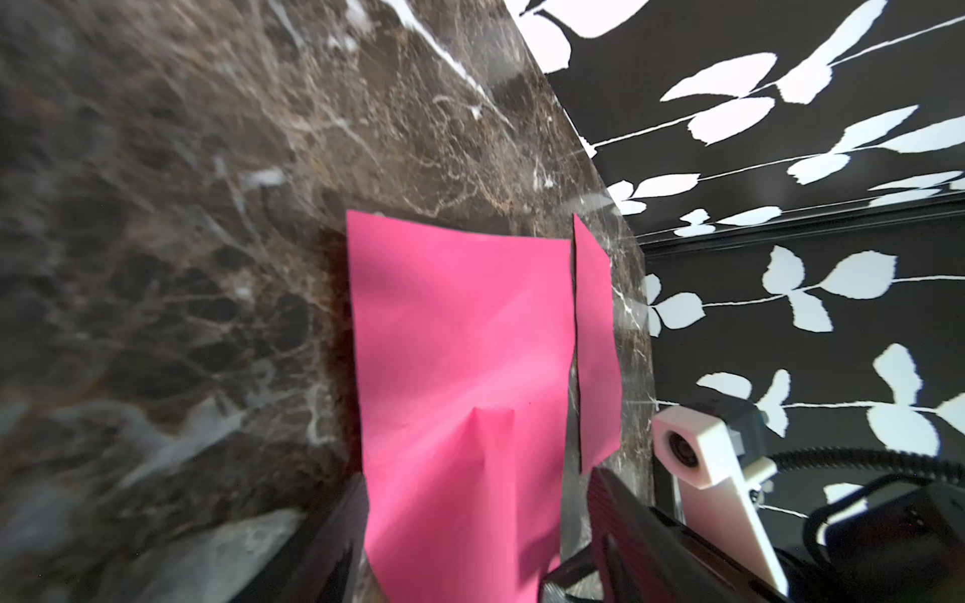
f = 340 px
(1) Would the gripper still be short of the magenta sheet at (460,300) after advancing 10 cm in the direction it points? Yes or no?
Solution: No.
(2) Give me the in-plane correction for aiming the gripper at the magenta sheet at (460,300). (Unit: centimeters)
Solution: Left: 1 cm, up: 2 cm.
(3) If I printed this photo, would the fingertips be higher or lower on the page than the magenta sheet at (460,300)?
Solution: Lower.
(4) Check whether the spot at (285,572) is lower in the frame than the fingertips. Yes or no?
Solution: Yes.
